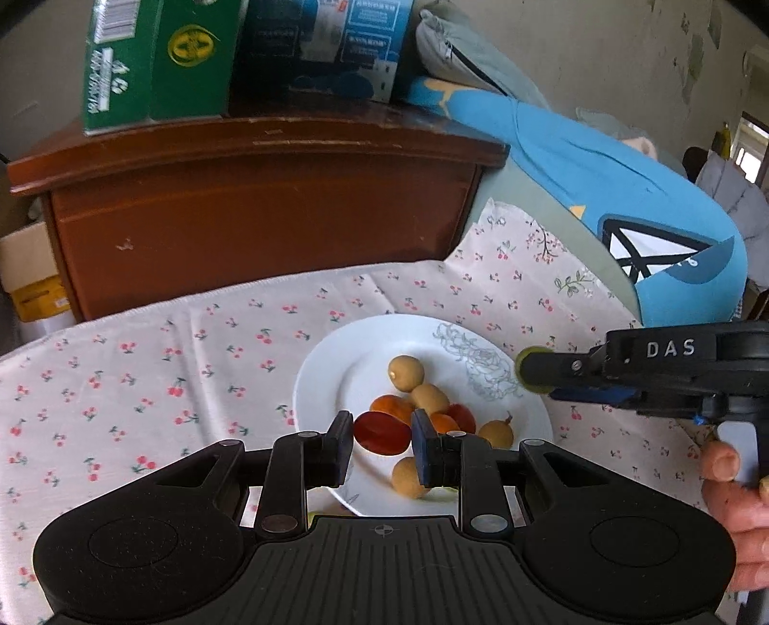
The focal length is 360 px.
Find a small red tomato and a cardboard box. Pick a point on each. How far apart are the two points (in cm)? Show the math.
Small red tomato: at (378, 432), depth: about 14.9 cm
Cardboard box: at (321, 46), depth: about 37.9 cm
Gap in the image plane: about 45.1 cm
Depth gap = 37.9 - 14.9 = 23.0 cm
Total distance = sqrt(gap in the image plane^2 + depth gap^2) = sqrt(45.1^2 + 23.0^2) = 50.6 cm
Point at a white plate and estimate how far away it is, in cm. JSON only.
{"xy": [342, 374], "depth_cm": 27.4}
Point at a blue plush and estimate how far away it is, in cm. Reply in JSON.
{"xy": [580, 166], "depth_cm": 29.6}
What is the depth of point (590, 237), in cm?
30.7
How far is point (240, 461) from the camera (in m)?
0.087
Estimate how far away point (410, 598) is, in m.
0.041
